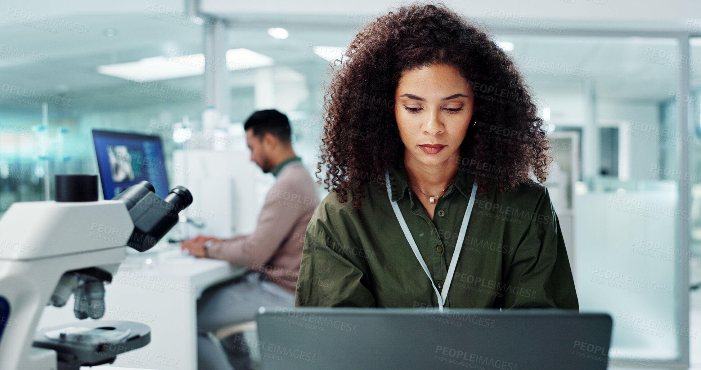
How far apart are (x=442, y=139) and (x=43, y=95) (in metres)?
2.11

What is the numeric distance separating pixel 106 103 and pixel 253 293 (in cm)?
141

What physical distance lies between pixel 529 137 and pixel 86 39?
2433 millimetres

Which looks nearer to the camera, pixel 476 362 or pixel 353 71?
pixel 476 362

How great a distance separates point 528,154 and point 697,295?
374cm

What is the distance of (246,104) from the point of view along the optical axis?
3209mm

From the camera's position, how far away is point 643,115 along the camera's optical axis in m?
3.09

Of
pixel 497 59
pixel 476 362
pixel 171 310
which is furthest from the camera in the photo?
pixel 171 310

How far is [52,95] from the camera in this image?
7.47 ft

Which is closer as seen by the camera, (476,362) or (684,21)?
(476,362)

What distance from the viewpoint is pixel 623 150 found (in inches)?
122

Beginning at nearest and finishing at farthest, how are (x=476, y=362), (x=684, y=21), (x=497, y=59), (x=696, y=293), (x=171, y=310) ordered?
1. (x=476, y=362)
2. (x=497, y=59)
3. (x=171, y=310)
4. (x=684, y=21)
5. (x=696, y=293)

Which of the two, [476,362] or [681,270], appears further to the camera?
[681,270]

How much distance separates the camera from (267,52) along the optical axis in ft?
10.6

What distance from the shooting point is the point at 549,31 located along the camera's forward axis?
2949 mm

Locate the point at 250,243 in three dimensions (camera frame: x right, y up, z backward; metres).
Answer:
(-0.47, -0.27, -2.14)

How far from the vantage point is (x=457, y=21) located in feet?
3.78

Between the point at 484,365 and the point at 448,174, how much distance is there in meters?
0.70

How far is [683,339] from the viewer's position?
2996mm

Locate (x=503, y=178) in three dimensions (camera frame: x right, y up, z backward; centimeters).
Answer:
(40, 2, -120)

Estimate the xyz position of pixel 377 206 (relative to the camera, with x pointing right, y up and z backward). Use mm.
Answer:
(69, -56, -1162)

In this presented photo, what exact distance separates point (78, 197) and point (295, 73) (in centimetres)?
267

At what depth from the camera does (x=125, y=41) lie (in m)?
2.77
